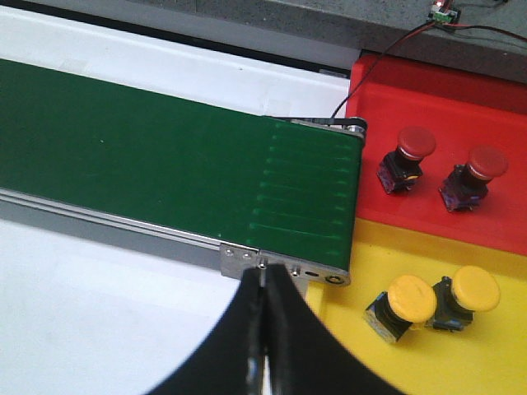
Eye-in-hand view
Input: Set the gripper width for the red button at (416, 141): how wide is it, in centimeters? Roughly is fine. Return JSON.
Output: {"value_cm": 4}
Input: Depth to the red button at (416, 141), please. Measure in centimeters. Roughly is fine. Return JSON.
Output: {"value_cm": 41}
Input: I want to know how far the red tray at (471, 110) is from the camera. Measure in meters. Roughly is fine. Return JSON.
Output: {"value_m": 0.54}
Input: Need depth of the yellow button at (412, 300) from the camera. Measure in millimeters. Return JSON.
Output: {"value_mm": 318}
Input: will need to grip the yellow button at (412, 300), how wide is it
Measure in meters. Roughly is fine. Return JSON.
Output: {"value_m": 0.04}
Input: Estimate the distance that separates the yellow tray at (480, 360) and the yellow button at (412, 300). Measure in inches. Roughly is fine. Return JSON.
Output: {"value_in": 5}
